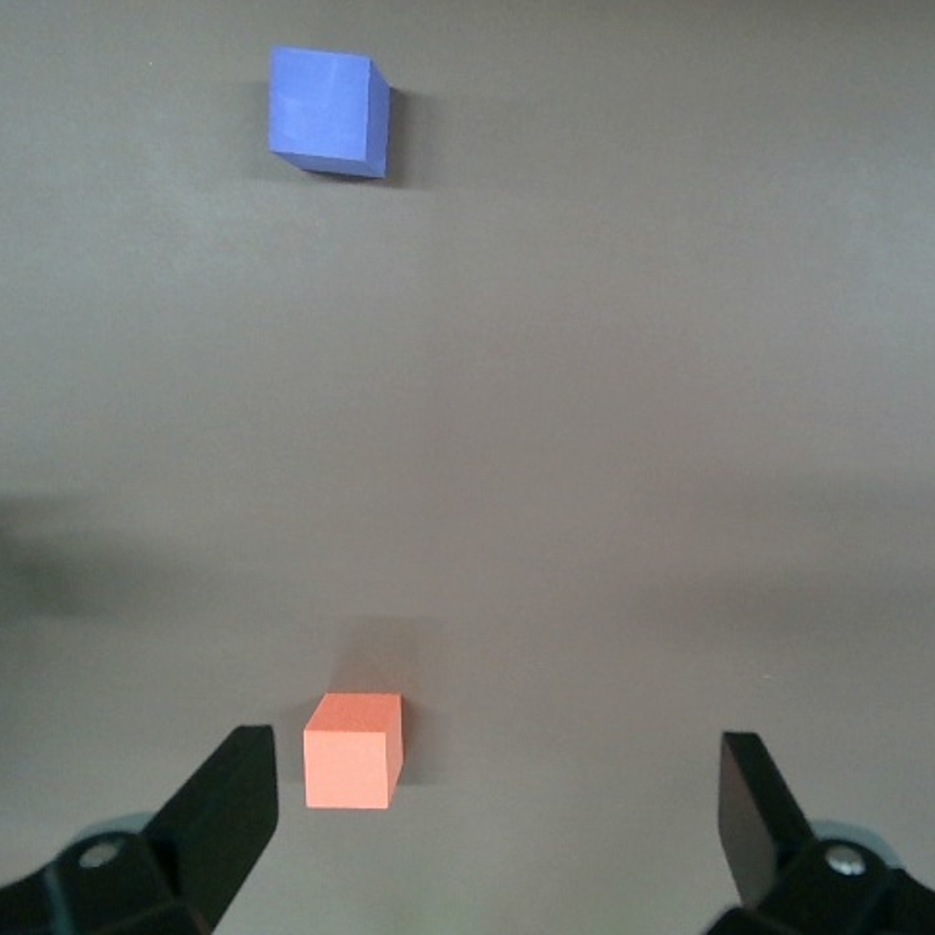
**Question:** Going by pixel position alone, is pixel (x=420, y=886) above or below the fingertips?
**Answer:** below

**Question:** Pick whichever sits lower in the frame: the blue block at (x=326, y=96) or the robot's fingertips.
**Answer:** the robot's fingertips

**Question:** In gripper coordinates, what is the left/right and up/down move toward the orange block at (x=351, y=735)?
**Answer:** left by 0.132 m, down by 0.175 m

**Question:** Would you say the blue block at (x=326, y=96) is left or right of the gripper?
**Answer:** left

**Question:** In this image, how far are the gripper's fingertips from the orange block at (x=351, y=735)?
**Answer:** 0.424 m

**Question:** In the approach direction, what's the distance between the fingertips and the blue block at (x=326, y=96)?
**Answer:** 0.318 m

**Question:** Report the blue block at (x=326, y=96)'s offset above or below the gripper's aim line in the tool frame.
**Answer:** up by 0.250 m

